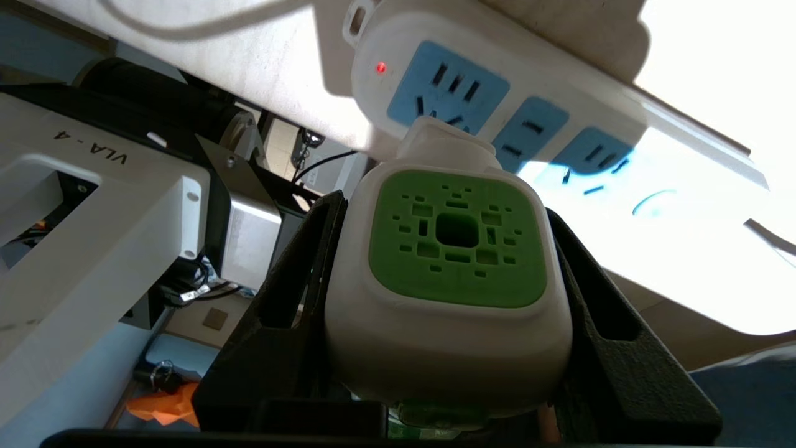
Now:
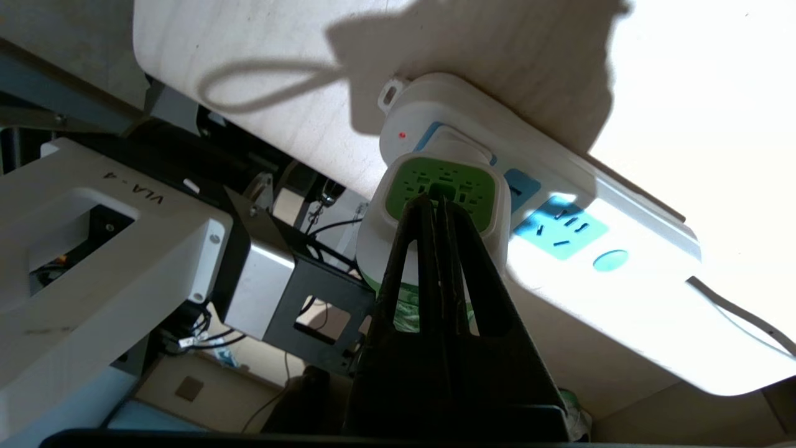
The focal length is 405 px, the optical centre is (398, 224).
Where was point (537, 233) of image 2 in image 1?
[563, 180]
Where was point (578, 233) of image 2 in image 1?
[616, 175]
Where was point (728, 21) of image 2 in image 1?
out of view
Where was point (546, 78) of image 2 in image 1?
out of view
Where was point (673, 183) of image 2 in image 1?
[757, 111]
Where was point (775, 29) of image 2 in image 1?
out of view
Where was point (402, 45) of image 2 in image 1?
out of view
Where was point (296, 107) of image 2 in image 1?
[236, 39]
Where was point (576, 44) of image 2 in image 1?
out of view
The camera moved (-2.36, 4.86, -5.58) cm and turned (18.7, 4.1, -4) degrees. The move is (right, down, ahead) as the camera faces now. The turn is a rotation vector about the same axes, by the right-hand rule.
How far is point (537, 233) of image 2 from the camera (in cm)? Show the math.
Match in image 1: (563, 180)
Lens distortion: small
Without the rotation = (563, 180) rotated by (-18.7, -4.1, 4) degrees = (531, 324)
Parallax in y = 324 - 233 = 91 px
Pixels from centre = 324 - 224 = 100 px
Depth = (focal length * move down - pixels from centre * move ahead) / parallax = (405 * 4.86 - 100 * (-5.58)) / 91 = (1968.3 - (-558)) / 91 = 2526.3 / 91 = 27.8 cm
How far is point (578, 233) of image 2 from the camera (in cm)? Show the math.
Match in image 1: (616, 175)
Lens distortion: small
Without the rotation = (616, 175) rotated by (-18.7, -4.1, 4) degrees = (582, 322)
Parallax in y = 322 - 233 = 89 px
Pixels from centre = 322 - 224 = 98 px
Depth = (focal length * move down - pixels from centre * move ahead) / parallax = (405 * 4.86 - 98 * (-5.58)) / 89 = (1968.3 - (-546.84)) / 89 = 2515.14 / 89 = 28.3 cm
